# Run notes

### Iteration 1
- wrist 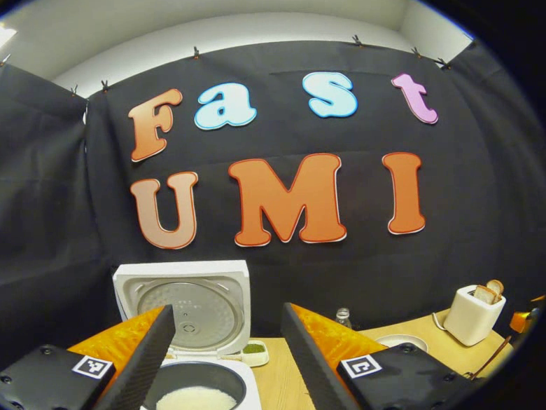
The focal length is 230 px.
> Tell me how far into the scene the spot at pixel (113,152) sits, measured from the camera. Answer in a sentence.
The distance from the camera to the spot at pixel (113,152) is 0.834 metres.
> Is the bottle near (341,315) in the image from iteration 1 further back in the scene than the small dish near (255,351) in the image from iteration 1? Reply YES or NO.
NO
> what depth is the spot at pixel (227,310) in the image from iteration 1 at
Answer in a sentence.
The distance from the camera to the spot at pixel (227,310) in the image from iteration 1 is 0.348 metres.

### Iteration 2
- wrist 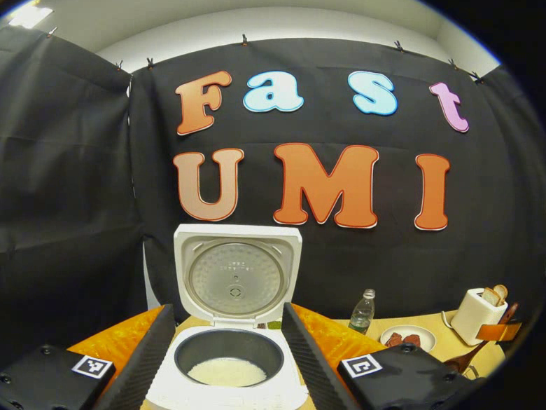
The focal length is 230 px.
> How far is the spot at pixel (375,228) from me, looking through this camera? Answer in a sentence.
The image puts the spot at pixel (375,228) at a depth of 0.699 metres.
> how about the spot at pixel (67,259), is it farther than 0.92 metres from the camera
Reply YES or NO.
NO
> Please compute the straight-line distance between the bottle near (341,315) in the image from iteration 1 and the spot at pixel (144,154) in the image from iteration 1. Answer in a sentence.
The direct distance between the bottle near (341,315) in the image from iteration 1 and the spot at pixel (144,154) in the image from iteration 1 works out to 0.937 metres.

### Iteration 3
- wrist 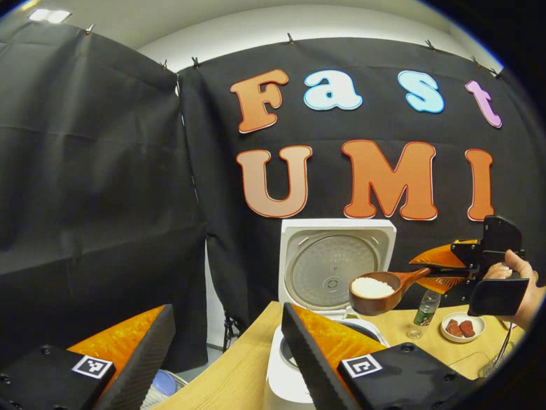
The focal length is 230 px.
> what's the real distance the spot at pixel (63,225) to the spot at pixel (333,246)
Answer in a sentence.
The vector from the spot at pixel (63,225) to the spot at pixel (333,246) has a length of 0.654 metres.
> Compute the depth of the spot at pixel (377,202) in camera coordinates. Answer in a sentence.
In this image, the depth of the spot at pixel (377,202) is roughly 0.748 metres.
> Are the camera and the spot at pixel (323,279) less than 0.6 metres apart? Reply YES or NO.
YES
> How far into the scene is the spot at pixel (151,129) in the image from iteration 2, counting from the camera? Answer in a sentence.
The image puts the spot at pixel (151,129) in the image from iteration 2 at a depth of 0.927 metres.
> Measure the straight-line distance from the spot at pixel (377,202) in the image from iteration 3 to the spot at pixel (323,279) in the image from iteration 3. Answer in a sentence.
In the real scene, the spot at pixel (377,202) in the image from iteration 3 and the spot at pixel (323,279) in the image from iteration 3 are separated by 0.440 metres, point to point.
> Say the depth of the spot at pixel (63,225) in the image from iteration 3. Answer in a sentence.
In camera coordinates, the spot at pixel (63,225) in the image from iteration 3 has a depth of 0.381 metres.
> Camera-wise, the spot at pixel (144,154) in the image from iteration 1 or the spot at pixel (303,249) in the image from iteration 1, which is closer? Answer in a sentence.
Looking at the spot at pixel (144,154) in the image from iteration 1 and the spot at pixel (303,249) in the image from iteration 1, what sits nearer the lens is the spot at pixel (303,249) in the image from iteration 1.
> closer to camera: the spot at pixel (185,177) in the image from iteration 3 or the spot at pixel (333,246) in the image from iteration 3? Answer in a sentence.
From the camera's viewpoint, the closer of the spot at pixel (185,177) in the image from iteration 3 and the spot at pixel (333,246) in the image from iteration 3 is the spot at pixel (333,246) in the image from iteration 3.
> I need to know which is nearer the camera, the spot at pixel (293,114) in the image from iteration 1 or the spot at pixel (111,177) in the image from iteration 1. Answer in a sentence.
Between the spot at pixel (293,114) in the image from iteration 1 and the spot at pixel (111,177) in the image from iteration 1, the one that comes first in depth is the spot at pixel (293,114) in the image from iteration 1.
